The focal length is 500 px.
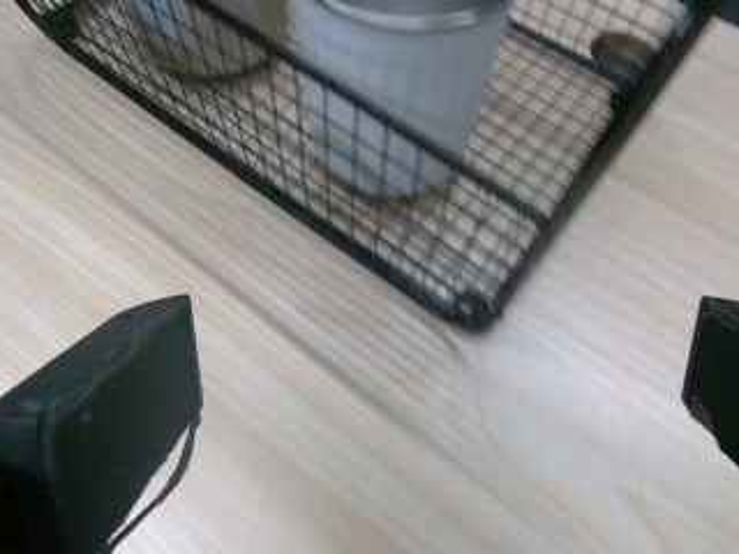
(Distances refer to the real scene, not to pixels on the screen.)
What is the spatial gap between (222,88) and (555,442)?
0.856 ft

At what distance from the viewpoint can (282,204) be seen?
0.258 metres

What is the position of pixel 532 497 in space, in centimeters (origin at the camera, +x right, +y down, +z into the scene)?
(6.7, 9.0, 20.1)

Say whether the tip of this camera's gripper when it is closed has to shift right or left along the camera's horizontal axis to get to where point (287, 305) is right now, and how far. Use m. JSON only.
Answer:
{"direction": "left", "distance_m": 0.053}

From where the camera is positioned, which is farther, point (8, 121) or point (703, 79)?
point (703, 79)

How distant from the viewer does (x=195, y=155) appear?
275 millimetres

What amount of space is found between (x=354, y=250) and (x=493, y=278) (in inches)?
2.71

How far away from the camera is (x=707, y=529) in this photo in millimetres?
198

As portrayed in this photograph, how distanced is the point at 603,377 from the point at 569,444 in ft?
0.120

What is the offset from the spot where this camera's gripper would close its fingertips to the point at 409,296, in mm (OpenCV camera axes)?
(5, 1, 128)

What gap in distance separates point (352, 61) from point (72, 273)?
0.163 meters

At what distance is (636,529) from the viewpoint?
0.649 feet

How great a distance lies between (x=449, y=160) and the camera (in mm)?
150

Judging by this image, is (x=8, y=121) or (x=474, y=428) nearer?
(x=474, y=428)

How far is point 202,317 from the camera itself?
0.232 m

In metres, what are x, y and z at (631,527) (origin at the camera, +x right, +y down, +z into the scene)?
(0.107, 0.103, 0.198)

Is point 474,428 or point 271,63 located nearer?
point 474,428

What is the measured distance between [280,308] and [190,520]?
93 mm

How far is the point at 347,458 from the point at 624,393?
128 mm

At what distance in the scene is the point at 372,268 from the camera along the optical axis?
244 mm

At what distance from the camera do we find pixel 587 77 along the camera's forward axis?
0.313 meters

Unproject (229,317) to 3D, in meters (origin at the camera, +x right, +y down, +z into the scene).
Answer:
(-0.064, 0.019, 0.233)

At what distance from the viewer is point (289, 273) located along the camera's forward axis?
0.801 ft

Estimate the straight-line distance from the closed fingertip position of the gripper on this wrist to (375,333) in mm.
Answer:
122

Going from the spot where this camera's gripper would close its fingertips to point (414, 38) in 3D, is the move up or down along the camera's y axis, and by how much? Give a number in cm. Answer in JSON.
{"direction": "up", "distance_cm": 9.1}

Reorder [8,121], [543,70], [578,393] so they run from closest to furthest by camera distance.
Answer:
[578,393]
[8,121]
[543,70]

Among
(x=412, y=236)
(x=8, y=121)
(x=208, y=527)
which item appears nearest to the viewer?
(x=208, y=527)
